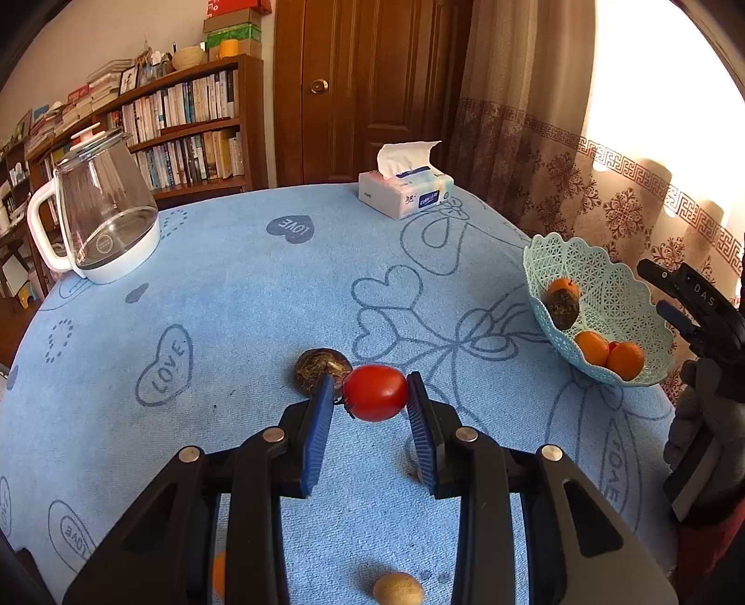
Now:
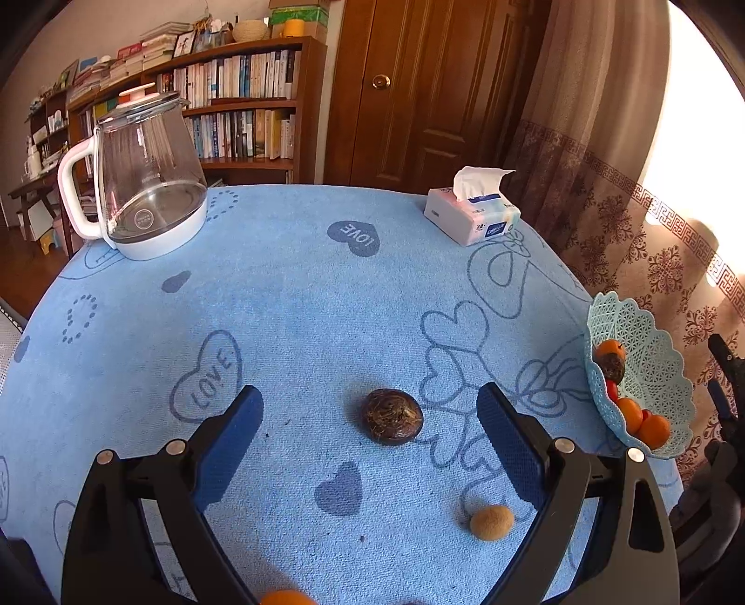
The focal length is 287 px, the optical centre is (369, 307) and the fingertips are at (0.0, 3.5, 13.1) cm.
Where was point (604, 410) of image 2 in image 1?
[558, 346]
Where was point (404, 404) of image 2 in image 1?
[330, 358]
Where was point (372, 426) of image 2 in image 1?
[302, 382]
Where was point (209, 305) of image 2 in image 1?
[164, 306]
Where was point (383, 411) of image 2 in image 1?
[310, 366]
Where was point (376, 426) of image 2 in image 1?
[305, 381]
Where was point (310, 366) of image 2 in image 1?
[250, 342]
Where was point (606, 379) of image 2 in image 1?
[555, 315]
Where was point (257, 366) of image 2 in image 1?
[205, 349]
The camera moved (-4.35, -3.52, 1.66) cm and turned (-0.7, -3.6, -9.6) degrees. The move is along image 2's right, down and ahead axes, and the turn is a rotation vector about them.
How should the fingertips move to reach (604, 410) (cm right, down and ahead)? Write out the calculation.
Same point in image 1: (558, 346)
Lens distortion: too large to triangulate
Estimated depth ≈ 17.9 cm
Right of the camera ≈ 20.9 cm
Down from the camera ≈ 9.3 cm
Offset = (right, down, depth) − fingertips = (20.9, 9.3, 17.9) − (0.0, 3.5, 13.1) = (20.9, 5.8, 4.8) cm
Between the fingers? no
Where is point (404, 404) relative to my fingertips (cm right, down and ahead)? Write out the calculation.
Same point in image 1: (330, 358)
Lens distortion: small
Corrected for the turn = (330, 358) rotated by (0.7, 3.6, 9.6) degrees = (341, 348)
Disparity in x = 341 − 404 = -63 px
Pixels from centre = 341 − 369 = -28 px
Depth = (focal length × move right − pixels from centre × move ahead) ÷ disparity = (287 × (-4.35) − (-28) × 1.66) ÷ (-63) = (-1248.45 − (-46.48)) ÷ (-63) = -1201.97 ÷ (-63) = 19.1 cm
Right of the camera ≈ 2.4 cm
Down from the camera ≈ 6.7 cm
Offset = (right, down, depth) − fingertips = (2.4, 6.7, 19.1) − (0.0, 3.5, 13.1) = (2.4, 3.2, 6.0) cm
Between the fingers? no
